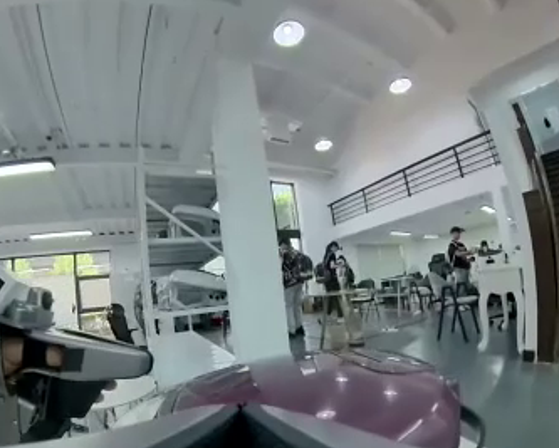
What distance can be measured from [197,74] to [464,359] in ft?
11.16

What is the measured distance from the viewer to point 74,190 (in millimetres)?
3203

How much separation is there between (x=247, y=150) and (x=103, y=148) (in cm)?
216.1

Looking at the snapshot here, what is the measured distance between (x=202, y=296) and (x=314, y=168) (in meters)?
7.21

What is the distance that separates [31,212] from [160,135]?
10.212ft

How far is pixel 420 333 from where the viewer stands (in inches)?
120.50

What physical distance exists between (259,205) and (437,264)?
499.5 cm

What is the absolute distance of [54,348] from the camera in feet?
0.42

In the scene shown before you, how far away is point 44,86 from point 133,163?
4.273ft

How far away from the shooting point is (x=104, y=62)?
5.273ft

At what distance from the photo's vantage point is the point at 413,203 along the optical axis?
248.53 inches

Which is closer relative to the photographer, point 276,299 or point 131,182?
point 276,299

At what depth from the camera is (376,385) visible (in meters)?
0.19

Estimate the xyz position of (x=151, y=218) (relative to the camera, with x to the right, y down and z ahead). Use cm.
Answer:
(-114.7, -7.9, 214.5)

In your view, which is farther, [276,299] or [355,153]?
[355,153]

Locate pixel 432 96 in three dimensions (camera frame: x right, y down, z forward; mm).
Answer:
(3883, -3356, 6014)

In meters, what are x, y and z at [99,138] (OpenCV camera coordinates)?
(-1.918, -1.033, 2.405)

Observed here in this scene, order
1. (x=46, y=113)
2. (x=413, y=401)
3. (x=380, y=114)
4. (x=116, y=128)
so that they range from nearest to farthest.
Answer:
(x=413, y=401) → (x=46, y=113) → (x=116, y=128) → (x=380, y=114)

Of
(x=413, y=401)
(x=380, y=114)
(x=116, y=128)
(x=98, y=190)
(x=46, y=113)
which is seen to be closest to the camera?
(x=413, y=401)

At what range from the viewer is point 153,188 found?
1614 mm

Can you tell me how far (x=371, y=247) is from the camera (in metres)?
8.11

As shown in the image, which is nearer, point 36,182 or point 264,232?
point 264,232

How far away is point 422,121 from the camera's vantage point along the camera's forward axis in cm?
628.0
